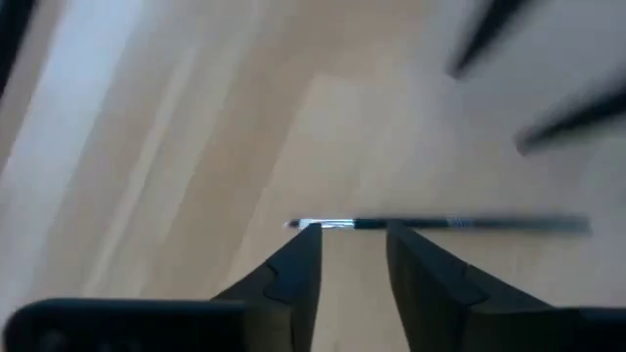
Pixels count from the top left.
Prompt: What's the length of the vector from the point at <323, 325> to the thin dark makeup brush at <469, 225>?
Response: around 9.3 centimeters

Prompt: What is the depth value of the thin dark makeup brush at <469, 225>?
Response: around 15.6 centimeters

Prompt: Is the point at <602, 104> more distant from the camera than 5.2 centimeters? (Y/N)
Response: Y

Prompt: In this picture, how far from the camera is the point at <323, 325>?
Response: around 17.2 centimeters

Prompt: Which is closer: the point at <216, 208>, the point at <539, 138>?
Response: the point at <539, 138>

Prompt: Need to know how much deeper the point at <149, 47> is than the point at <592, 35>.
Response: around 6.5 centimeters

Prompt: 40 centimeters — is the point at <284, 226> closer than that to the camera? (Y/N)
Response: Y

